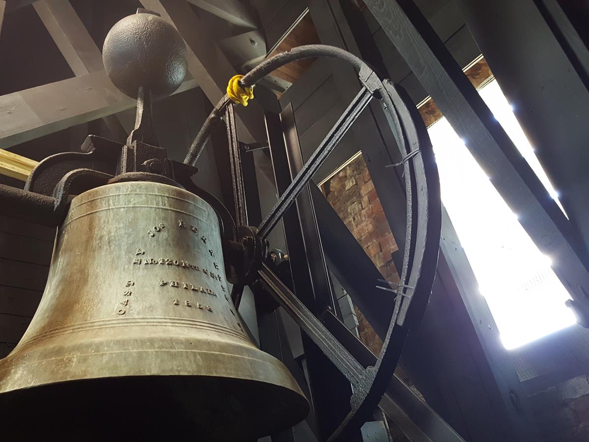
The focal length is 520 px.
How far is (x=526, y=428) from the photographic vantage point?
1356 mm

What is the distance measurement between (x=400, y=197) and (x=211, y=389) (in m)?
0.80

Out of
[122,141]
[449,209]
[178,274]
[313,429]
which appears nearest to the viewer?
[178,274]

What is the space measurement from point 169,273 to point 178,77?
657 millimetres

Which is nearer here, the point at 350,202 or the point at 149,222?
the point at 149,222

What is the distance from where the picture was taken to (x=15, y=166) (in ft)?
5.82

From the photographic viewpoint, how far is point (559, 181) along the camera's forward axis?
1106mm

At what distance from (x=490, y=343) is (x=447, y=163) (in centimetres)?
94

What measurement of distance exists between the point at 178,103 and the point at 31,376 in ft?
6.87

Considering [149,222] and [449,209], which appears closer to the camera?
[149,222]

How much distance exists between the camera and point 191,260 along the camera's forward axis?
103cm

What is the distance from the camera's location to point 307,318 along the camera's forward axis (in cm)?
120

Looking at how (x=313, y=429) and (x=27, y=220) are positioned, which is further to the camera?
(x=313, y=429)

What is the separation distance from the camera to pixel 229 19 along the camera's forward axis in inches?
92.9

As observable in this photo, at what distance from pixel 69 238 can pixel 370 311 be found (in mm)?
886

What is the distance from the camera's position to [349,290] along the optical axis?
1571 millimetres

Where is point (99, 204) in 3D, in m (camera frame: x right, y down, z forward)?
(-0.39, -0.03, 1.04)

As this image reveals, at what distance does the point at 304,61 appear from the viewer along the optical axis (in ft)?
8.26

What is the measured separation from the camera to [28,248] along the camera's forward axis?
2.46 m

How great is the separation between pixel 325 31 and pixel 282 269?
98cm

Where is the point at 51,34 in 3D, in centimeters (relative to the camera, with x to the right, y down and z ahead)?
(-102, -78, 214)

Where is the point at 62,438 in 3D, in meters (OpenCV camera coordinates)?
(-0.48, 0.45, 1.06)

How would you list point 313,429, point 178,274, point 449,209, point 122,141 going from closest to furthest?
point 178,274, point 313,429, point 449,209, point 122,141
